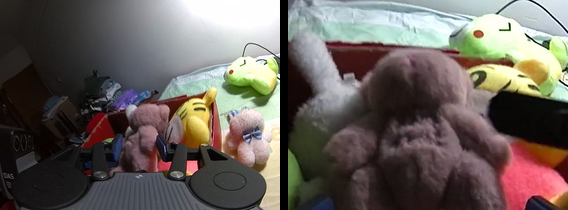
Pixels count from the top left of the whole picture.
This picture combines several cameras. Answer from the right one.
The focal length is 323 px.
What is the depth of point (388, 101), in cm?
18.9
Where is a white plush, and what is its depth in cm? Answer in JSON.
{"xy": [323, 101], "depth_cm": 20.1}
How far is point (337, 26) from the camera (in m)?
0.53
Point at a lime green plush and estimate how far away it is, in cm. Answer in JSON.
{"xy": [505, 41], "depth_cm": 48.8}
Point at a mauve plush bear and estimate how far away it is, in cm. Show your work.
Position in the image: (418, 145)
Opposite edges: (329, 178), (510, 152)
Apparent size = √((510 - 329)² + (178 - 152)²) = 183 px
Physical size ≈ 10.2 cm
Depth = focal length × physical size / apparent size = 323 × 10.2 / 183 = 18.0 cm
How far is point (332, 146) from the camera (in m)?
0.17
